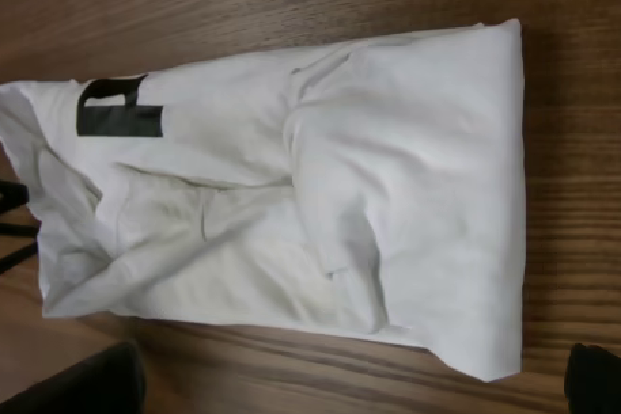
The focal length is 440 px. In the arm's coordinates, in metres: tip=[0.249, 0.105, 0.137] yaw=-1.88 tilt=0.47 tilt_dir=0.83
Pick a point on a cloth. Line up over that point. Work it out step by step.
Cloth: at (279, 189)
Where the gripper would land: (470, 232)
Error right in the picture: about -0.117 m
Error up in the picture: about 0.002 m
Picture right, in the arm's axes = (cos(yaw), sin(yaw)) = (cos(-1.88), sin(-1.88)) = (-0.304, -0.953)
Picture up, in the arm's axes = (-sin(yaw), cos(yaw)) = (0.953, -0.304)
Move = error right * picture right + error up * picture up = -0.117 * (-0.304, -0.953) + 0.002 * (0.953, -0.304) = (0.037, 0.111) m
Goal = tip + move = (0.249, 0.105) + (0.037, 0.111) = (0.286, 0.216) m
Length of the move = sqrt(0.037^2 + 0.111^2) = 0.117 m
Lined up before the move (within 0.02 m)? 0.117 >= 0.02, so no
